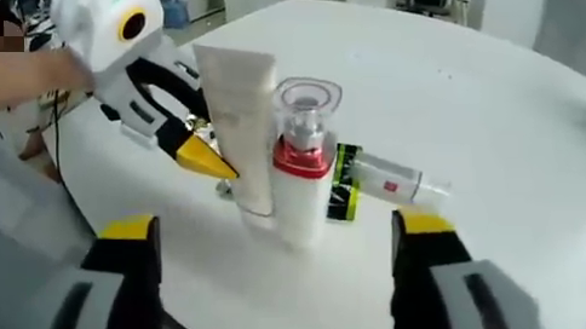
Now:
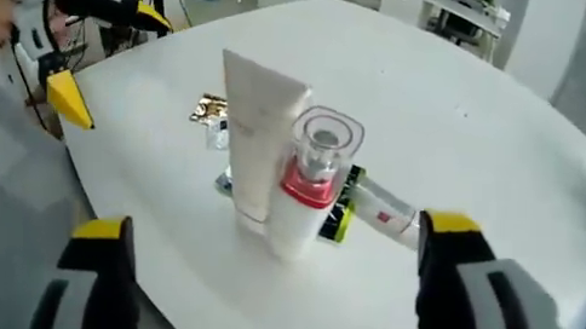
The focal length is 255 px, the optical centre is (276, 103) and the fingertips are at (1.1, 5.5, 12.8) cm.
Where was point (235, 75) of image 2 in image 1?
[207, 64]
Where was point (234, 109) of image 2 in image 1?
[215, 102]
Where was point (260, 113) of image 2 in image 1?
[240, 97]
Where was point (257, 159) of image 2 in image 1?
[248, 147]
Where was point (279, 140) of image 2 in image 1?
[263, 120]
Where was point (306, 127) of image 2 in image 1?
[284, 96]
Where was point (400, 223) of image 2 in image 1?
[409, 190]
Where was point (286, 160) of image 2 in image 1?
[275, 139]
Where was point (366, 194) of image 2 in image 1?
[367, 168]
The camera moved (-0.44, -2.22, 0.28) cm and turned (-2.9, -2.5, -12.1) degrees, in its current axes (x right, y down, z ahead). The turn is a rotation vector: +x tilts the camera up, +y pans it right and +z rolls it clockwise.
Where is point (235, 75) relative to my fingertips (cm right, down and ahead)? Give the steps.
Same point in image 1: (207, 64)
Lens distortion: small
With the camera's turn undone = (207, 64) rotated by (2.9, 2.5, 12.1) degrees = (229, 39)
Parallax in y = 39 − 75 = -36 px
Pixels from centre = 39 − 103 = -64 px
Depth = (focal length × move down − pixels from centre × move ahead) ÷ parallax = (255 × (-2.22) − (-64) × 0.28) ÷ (-36) = (-566.1 − (-17.92)) ÷ (-36) = -548.18 ÷ (-36) = 15.2 cm
Right of the camera = (x − centre x) × depth ÷ focal length = (235 − 276) × 15.2 ÷ 255 = -2.4 cm
Down from the camera = (y − centre y) × depth ÷ focal length = (75 − 103) × 15.2 ÷ 255 = -1.7 cm
From the fingertips = (right, down, depth) − fingertips = (-2.4, -1.7, 15.2) − (1.1, 5.5, 12.8) = (-3.5, -7.2, 2.4) cm
Between the fingers? no
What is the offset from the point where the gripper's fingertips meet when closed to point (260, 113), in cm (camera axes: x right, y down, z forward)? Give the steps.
Same point in image 1: (240, 97)
Lens distortion: small
With the camera's turn undone = (240, 97) rotated by (2.9, 2.5, 12.1) degrees = (255, 78)
Parallax in y = 78 − 113 = -35 px
Pixels from centre = 78 − 103 = -25 px
Depth = (focal length × move down − pixels from centre × move ahead) ÷ parallax = (255 × (-2.22) − (-25) × 0.28) ÷ (-35) = (-566.1 − (-7)) ÷ (-35) = -559.1 ÷ (-35) = 16.0 cm
Right of the camera = (x − centre x) × depth ÷ focal length = (260 − 276) × 16.0 ÷ 255 = -1.0 cm
Down from the camera = (y − centre y) × depth ÷ focal length = (113 − 103) × 16.0 ÷ 255 = 0.6 cm
From the fingertips = (right, down, depth) − fingertips = (-1.0, 0.6, 16.0) − (1.1, 5.5, 12.8) = (-2.1, -4.9, 3.2) cm
Between the fingers? no
